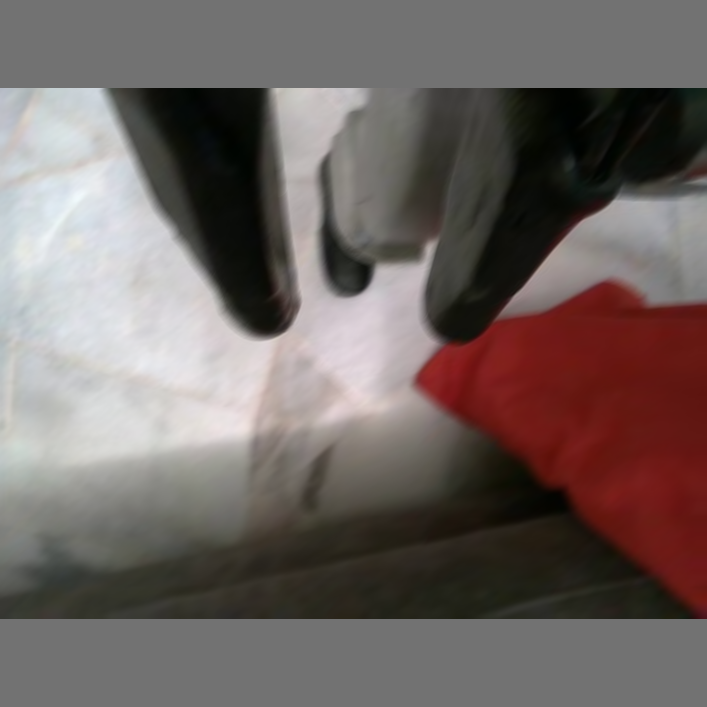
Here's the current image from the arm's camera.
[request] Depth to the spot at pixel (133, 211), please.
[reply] 22.5 inches
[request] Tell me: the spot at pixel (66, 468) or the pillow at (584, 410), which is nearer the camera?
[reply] the pillow at (584, 410)
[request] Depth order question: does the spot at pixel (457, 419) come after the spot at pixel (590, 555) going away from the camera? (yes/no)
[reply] yes
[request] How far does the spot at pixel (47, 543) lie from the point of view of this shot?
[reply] 23.0 inches
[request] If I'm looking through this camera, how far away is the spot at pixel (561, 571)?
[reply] 11.5 inches
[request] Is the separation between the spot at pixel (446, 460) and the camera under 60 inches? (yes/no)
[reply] yes
